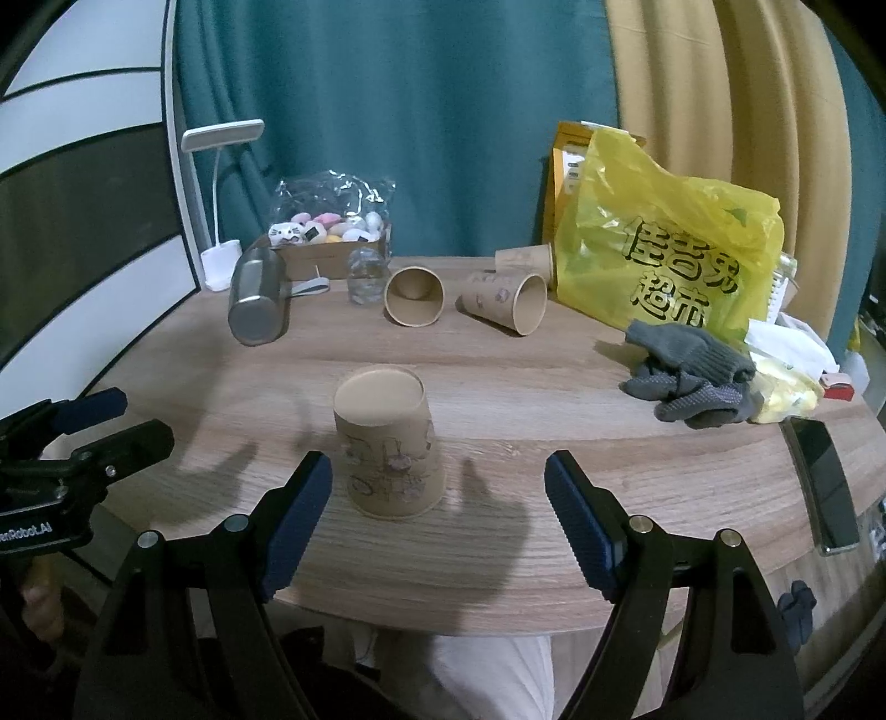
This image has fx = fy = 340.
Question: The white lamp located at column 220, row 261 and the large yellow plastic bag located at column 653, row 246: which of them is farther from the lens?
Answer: The white lamp

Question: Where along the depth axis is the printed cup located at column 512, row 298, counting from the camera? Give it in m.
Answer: 0.348 metres

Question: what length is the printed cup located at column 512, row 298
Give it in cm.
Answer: 10.3 centimetres

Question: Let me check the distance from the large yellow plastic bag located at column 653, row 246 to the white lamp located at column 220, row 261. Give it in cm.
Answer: 74.1 centimetres

